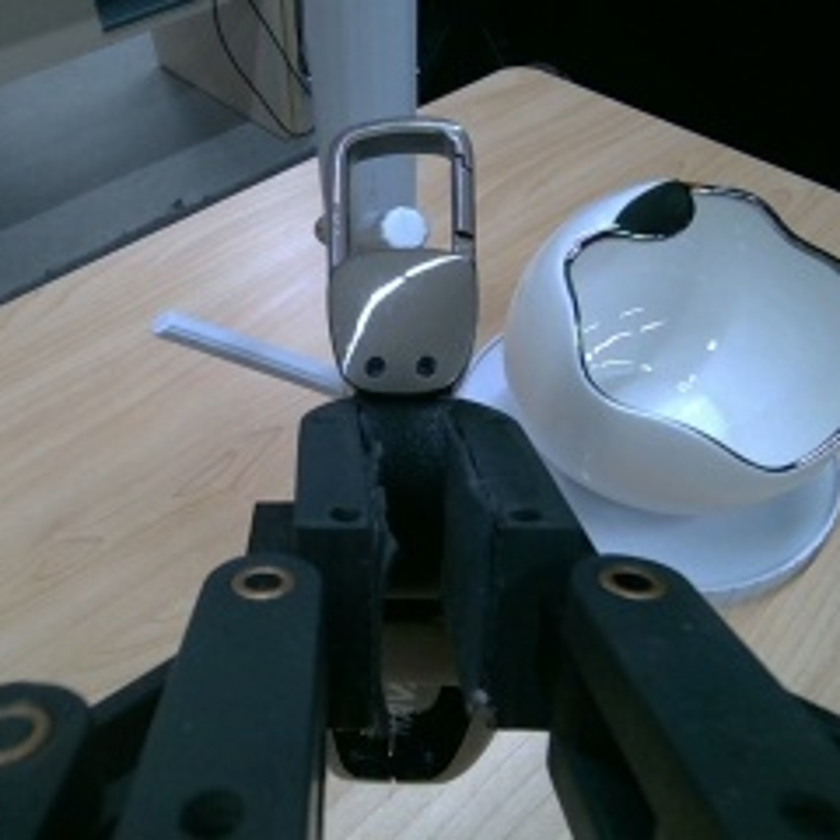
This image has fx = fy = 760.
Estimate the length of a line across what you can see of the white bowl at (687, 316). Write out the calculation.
Real size ≈ 12.2 cm
Edges: (686, 183), (686, 512)
Apparent size = 512 − 183 = 329 px
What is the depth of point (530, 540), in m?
0.078
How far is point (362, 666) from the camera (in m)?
0.081
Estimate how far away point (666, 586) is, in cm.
7.1
